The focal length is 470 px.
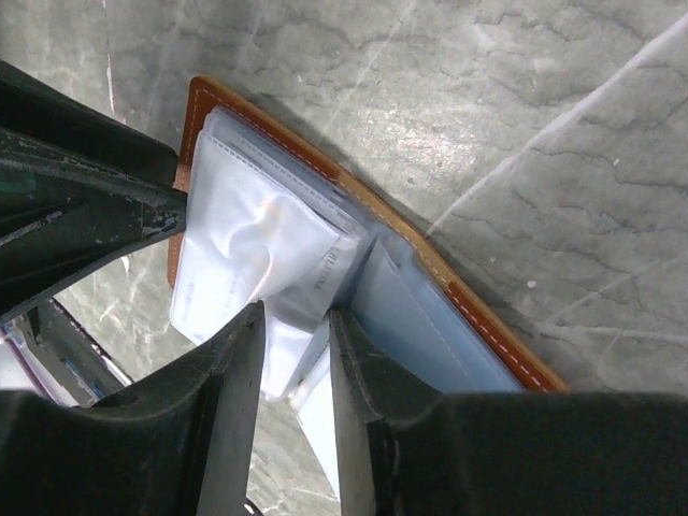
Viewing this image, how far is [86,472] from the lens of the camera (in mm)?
40

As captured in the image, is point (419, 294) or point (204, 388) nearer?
point (204, 388)

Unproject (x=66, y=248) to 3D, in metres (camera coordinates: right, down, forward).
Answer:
(-0.085, -0.003, 0.137)

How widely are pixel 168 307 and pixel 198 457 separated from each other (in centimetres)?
18.1

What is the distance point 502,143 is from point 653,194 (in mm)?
29

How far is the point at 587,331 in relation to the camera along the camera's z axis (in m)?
0.109

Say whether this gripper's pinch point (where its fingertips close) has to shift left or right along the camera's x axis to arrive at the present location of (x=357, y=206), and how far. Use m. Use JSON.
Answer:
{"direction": "right", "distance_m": 0.019}

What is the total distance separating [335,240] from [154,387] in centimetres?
6.0

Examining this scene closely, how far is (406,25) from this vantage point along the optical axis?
4.09 inches

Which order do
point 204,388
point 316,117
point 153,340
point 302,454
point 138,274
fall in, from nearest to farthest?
1. point 204,388
2. point 316,117
3. point 302,454
4. point 138,274
5. point 153,340

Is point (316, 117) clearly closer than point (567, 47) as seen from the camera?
No

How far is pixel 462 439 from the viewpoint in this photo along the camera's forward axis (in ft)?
0.105

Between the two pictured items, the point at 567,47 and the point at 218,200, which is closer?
the point at 567,47

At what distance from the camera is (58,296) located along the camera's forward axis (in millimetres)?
339

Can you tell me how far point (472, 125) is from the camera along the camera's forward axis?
105mm

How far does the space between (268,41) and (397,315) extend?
83 mm

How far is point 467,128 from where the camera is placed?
0.106 m

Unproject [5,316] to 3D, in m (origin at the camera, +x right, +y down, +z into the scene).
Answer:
(-0.099, 0.017, 0.130)

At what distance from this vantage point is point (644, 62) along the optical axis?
0.083 m

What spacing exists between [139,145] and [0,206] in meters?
0.050

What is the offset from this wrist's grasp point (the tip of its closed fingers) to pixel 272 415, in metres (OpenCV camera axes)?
(-0.017, 0.054, 0.063)

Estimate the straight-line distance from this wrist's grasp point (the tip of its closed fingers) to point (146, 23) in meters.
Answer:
0.111

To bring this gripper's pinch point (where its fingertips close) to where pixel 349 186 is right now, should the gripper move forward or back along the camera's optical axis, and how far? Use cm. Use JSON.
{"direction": "back", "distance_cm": 2.0}

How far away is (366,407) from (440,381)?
5.6 cm

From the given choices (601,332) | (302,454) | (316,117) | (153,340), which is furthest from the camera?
(153,340)

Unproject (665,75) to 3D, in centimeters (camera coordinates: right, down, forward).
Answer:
(5.5, -3.1, 8.2)

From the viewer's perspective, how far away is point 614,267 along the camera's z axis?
3.92 inches
